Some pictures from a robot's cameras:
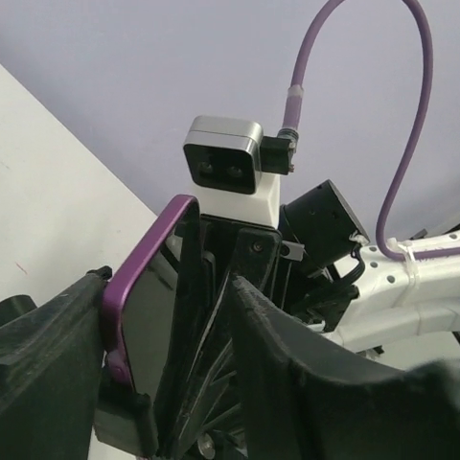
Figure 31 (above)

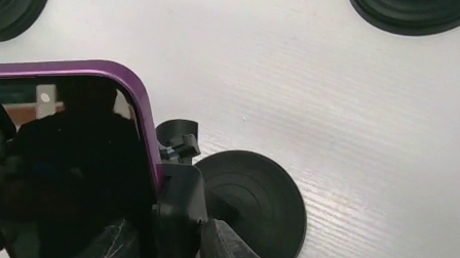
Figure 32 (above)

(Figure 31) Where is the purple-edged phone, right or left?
left
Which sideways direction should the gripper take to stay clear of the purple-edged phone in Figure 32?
right
